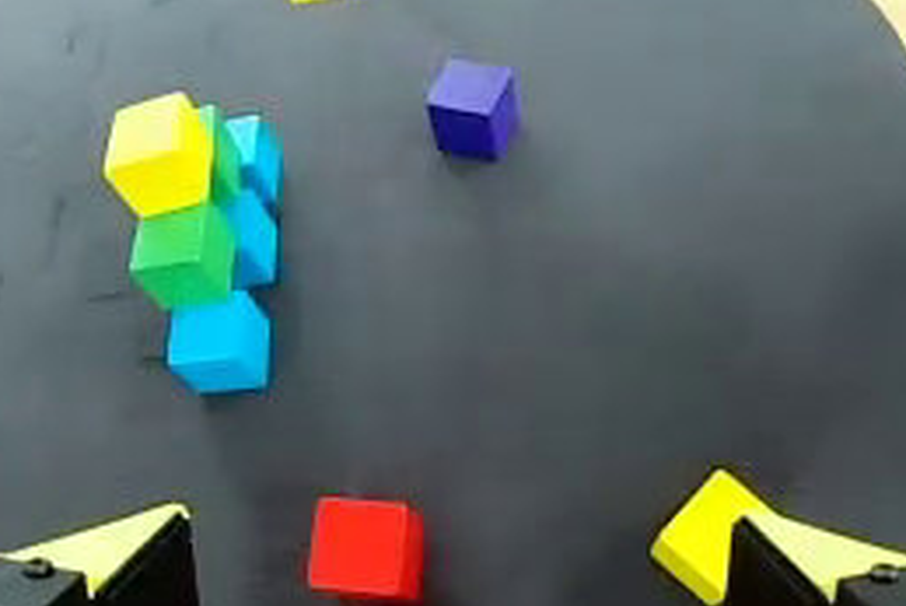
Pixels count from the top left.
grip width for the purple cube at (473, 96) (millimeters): 38
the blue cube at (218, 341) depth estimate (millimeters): 266
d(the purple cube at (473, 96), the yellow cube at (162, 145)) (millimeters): 135
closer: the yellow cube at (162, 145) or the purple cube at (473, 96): yellow cube
